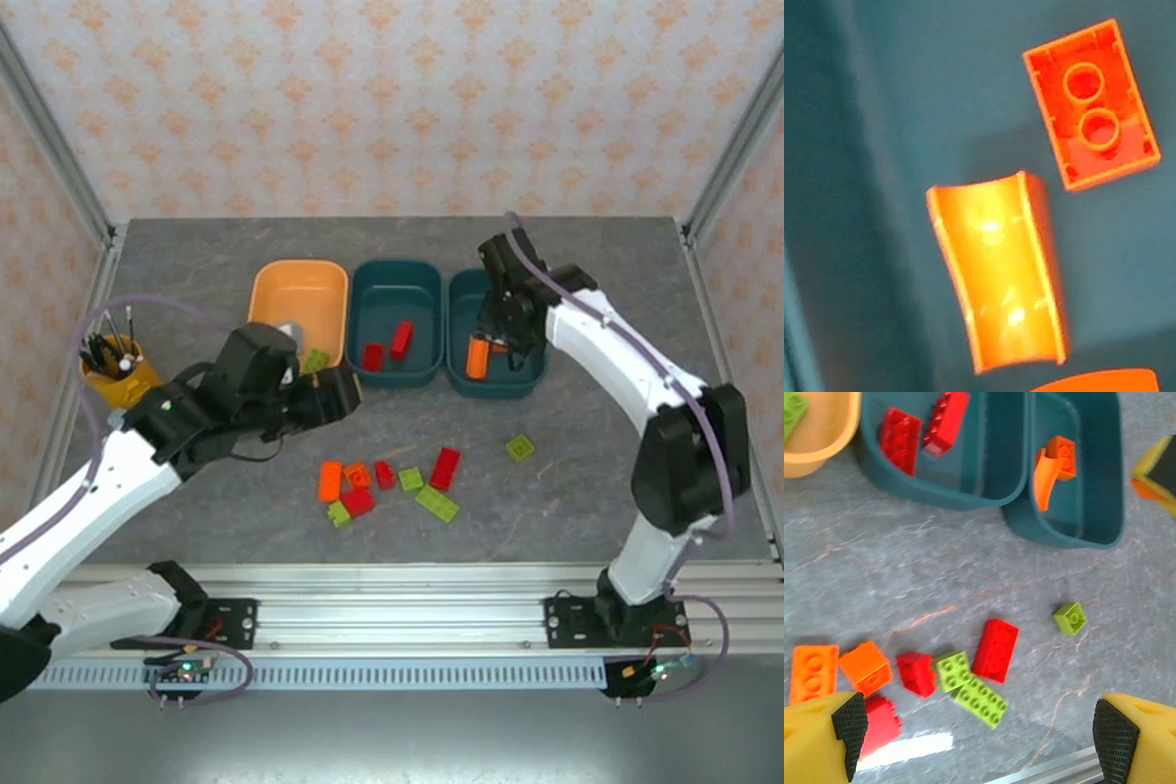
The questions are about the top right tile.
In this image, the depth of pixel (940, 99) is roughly 0.236 metres.
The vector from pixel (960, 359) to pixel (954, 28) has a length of 0.124 metres.
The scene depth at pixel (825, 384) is 0.177 metres.
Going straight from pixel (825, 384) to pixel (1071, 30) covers 0.146 metres.
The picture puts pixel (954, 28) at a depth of 0.236 metres.
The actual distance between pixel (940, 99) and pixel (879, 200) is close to 0.044 metres.
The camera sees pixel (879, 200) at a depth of 0.235 metres.
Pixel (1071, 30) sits 0.224 metres from the camera.
